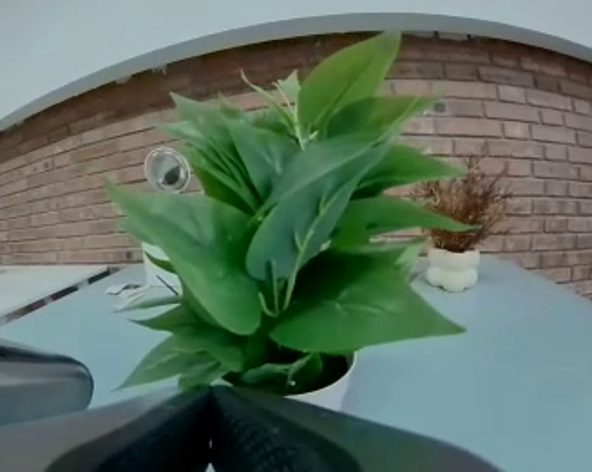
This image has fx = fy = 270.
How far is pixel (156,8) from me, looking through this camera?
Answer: 60.8 cm
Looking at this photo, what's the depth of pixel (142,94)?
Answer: 76.7 cm
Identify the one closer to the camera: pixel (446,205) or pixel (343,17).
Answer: Pixel (446,205)
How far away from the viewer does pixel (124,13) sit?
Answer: 60.4 cm
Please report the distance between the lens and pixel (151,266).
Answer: 60.0 cm
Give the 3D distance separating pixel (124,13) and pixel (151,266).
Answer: 79.3 cm
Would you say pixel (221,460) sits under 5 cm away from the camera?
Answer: No
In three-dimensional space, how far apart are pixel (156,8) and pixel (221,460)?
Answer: 99.2 cm
